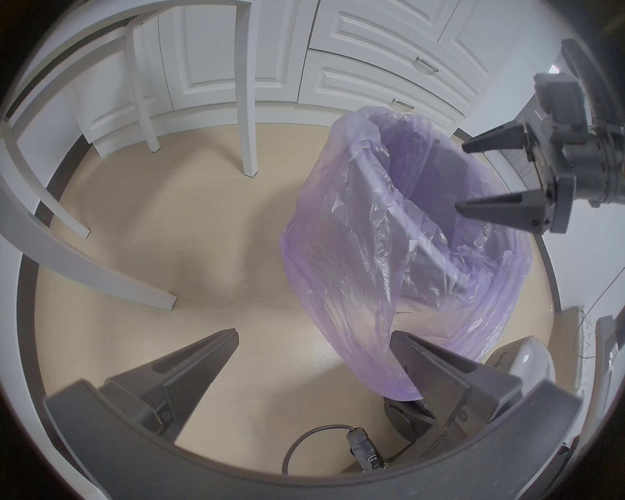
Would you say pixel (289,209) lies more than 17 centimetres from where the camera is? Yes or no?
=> yes
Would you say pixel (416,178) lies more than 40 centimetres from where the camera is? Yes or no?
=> no
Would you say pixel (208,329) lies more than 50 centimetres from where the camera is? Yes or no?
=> no
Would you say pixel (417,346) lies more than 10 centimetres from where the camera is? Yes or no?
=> no
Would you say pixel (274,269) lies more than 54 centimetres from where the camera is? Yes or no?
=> no
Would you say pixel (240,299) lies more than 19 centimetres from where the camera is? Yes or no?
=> yes
